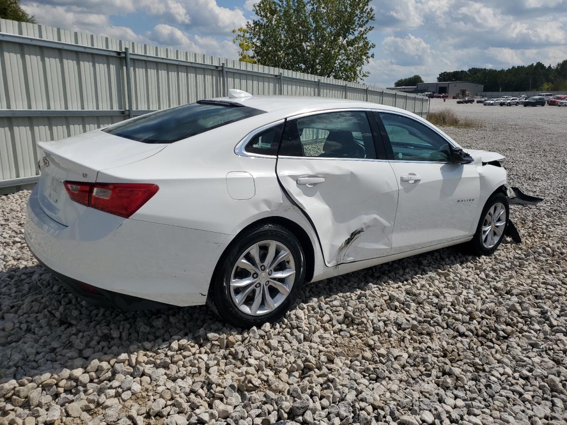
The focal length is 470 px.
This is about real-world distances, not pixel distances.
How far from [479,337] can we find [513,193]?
6.85 m

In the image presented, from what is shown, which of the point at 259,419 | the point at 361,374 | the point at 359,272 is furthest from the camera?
the point at 359,272

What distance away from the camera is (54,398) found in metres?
2.61

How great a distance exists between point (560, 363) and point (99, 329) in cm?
321

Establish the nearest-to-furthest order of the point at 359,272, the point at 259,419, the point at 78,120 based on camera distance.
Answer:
the point at 259,419 < the point at 359,272 < the point at 78,120

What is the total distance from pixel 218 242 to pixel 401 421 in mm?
1475

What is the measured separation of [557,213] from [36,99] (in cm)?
832

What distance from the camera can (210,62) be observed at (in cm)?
997

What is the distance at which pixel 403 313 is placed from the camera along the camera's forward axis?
389cm

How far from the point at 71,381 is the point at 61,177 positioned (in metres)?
1.24

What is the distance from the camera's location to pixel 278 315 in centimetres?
344

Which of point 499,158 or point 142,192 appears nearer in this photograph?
point 142,192

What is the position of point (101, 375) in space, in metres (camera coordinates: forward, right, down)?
(2.79, -1.08, 0.97)

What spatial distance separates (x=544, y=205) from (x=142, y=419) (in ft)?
26.0

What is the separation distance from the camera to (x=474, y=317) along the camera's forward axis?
12.8 ft

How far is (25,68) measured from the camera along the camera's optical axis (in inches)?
265

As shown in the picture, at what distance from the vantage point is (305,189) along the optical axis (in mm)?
3393

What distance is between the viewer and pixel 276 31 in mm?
27953

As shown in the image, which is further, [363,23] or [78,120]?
[363,23]

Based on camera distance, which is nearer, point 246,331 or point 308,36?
point 246,331

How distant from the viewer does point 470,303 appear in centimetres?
416

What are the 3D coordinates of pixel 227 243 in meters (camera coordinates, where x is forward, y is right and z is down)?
(2.97, -0.36, 0.20)

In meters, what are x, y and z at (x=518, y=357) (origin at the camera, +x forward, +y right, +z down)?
(3.31, 1.67, 1.03)
